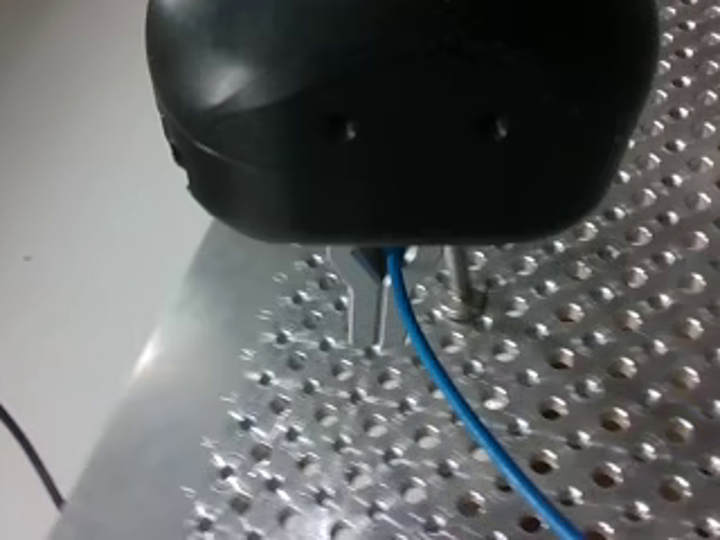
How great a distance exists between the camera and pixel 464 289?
0.265 meters

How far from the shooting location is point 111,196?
1.399 metres

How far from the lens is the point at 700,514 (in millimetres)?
213

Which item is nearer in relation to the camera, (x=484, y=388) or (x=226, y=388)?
(x=484, y=388)

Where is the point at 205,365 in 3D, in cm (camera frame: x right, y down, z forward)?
(-6.5, 4.0, 28.5)

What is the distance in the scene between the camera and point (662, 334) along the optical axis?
25.0cm

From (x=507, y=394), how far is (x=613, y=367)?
39mm

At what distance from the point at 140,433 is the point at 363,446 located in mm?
93

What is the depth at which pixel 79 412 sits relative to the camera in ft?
3.616

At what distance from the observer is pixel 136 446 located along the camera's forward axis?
0.269m

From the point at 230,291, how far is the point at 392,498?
121mm

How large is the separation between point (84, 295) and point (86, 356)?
0.139 metres

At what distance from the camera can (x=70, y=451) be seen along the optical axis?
3.487ft

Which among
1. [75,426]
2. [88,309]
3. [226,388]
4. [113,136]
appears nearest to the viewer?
[226,388]

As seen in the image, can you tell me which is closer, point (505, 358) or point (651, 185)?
point (505, 358)

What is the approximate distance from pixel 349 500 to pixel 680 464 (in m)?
0.108

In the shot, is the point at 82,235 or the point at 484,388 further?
the point at 82,235

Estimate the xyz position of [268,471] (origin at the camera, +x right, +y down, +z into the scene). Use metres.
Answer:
(-0.034, 0.075, 0.251)

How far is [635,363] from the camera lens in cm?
24.6

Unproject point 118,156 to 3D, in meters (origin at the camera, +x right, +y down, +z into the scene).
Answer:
(-0.525, -0.247, 1.472)

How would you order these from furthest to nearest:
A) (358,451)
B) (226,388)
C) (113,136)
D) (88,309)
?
(113,136)
(88,309)
(226,388)
(358,451)

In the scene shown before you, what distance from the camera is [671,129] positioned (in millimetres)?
307
